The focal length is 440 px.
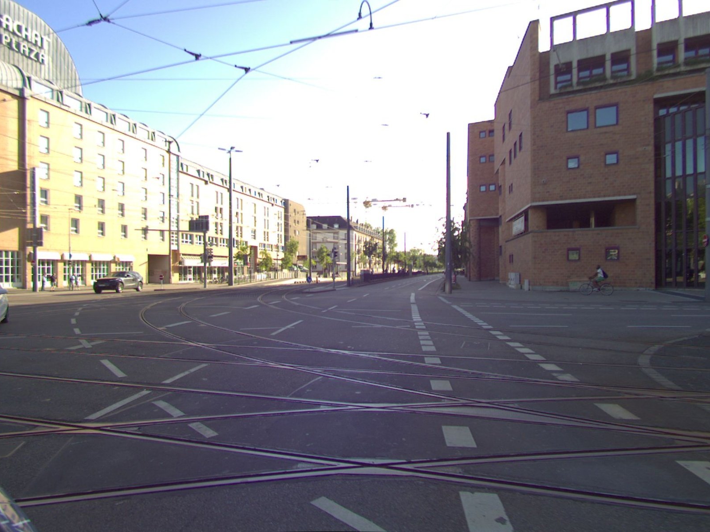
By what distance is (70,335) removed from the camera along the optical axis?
10.8 metres

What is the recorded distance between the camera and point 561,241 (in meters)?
33.4

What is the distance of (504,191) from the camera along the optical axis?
44818 millimetres

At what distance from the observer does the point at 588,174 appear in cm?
3270

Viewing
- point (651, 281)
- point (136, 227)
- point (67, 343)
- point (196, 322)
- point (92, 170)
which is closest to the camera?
point (67, 343)

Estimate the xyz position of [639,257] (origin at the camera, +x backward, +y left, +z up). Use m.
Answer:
(-31.23, -19.44, 0.55)

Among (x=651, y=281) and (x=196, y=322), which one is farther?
(x=651, y=281)

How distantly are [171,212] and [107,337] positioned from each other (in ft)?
207

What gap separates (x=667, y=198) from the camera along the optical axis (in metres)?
30.7

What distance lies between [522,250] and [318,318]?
85.8ft

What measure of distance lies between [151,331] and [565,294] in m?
30.0

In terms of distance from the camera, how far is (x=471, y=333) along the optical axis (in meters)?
10.4

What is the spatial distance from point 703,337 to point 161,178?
6912 centimetres

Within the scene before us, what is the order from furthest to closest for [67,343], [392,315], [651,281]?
[651,281]
[392,315]
[67,343]

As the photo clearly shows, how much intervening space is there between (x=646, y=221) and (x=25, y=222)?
55.9 m

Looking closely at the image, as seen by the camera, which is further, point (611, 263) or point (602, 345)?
point (611, 263)

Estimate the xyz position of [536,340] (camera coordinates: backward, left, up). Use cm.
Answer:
(-918, -368, -148)

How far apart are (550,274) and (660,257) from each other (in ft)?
22.2

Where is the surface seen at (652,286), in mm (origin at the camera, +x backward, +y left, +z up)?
(-30940, -20085, -1367)

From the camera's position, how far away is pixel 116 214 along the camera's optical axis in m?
57.4

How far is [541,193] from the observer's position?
1342 inches

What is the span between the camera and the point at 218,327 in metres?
12.3

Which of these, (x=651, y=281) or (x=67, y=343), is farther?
(x=651, y=281)
